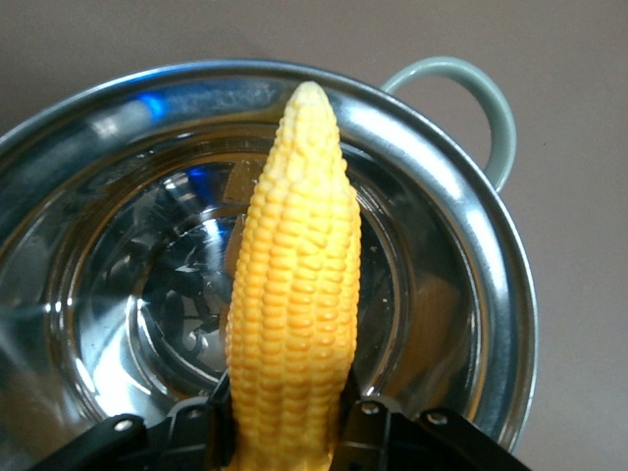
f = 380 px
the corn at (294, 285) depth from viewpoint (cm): 11.7
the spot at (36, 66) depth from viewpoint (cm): 22.1
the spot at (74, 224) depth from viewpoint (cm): 16.6
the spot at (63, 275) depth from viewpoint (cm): 17.8
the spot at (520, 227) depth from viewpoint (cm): 31.2
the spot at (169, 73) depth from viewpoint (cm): 12.9
